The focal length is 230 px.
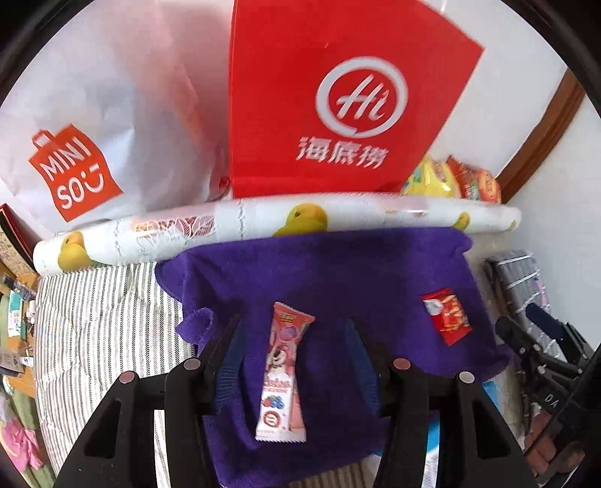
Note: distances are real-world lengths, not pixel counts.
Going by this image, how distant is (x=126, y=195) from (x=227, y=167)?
13.4cm

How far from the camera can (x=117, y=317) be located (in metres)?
0.179

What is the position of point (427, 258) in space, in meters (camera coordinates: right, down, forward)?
(0.173, -0.004, 0.269)

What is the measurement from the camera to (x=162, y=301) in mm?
199

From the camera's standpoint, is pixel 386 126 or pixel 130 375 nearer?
pixel 130 375

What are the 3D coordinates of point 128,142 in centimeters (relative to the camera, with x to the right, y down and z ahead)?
(-12.5, -8.8, 12.1)

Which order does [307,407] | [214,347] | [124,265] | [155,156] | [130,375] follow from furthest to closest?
[124,265]
[307,407]
[155,156]
[214,347]
[130,375]

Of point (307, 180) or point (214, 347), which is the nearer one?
point (214, 347)

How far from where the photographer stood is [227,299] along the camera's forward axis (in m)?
0.205

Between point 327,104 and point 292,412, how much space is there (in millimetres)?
244

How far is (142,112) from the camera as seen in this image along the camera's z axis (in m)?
0.111

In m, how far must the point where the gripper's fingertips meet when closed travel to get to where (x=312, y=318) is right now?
0.085

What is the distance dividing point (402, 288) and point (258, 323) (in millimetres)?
167

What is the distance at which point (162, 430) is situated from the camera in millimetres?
139

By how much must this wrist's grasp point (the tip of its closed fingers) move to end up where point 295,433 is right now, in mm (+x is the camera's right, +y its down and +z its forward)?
(-1, 88, 0)

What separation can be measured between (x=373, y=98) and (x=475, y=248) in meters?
0.331

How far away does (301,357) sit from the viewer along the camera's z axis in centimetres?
19.5

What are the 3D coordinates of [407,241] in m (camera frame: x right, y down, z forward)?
(0.136, -0.024, 0.257)

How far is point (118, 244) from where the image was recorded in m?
0.168

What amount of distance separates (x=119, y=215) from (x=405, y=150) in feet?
0.996

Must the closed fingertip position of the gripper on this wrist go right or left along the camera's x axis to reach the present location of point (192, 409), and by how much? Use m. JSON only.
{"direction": "left", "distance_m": 0.031}

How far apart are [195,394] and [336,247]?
19.7 centimetres

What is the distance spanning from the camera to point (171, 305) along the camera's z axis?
0.200m

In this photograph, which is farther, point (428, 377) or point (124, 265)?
point (124, 265)

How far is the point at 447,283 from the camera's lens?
0.258 metres

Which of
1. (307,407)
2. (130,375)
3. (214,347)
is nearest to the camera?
(130,375)

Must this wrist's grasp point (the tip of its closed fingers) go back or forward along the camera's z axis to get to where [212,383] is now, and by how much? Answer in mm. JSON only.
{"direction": "back", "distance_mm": 62}
